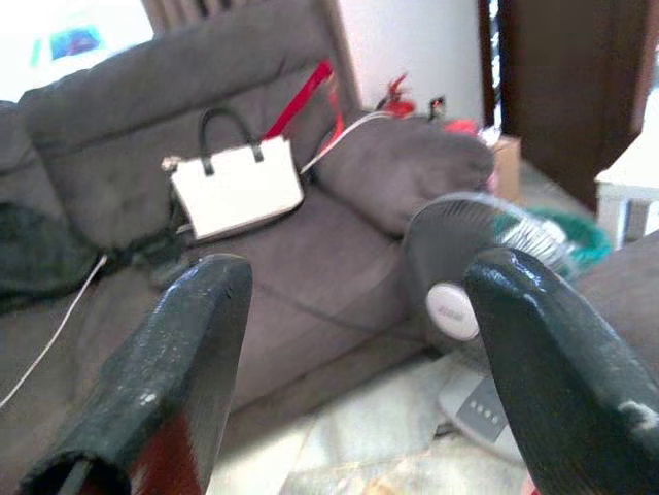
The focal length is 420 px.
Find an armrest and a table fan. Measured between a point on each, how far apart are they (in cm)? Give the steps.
Armrest: pixel (389, 167), depth ≈ 89.2 cm
Table fan: pixel (463, 224), depth ≈ 67.2 cm
Offset in the image plane ≈ 16.0 cm
Depth offset = 89.2 - 67.2 = 22.0 cm
Straight-line distance = sqrt(offset in the image plane^2 + depth offset^2) = sqrt(16.0^2 + 22.0^2) = 27.2 cm
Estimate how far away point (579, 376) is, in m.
0.06
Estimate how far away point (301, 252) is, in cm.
88.6
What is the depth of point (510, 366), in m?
0.08
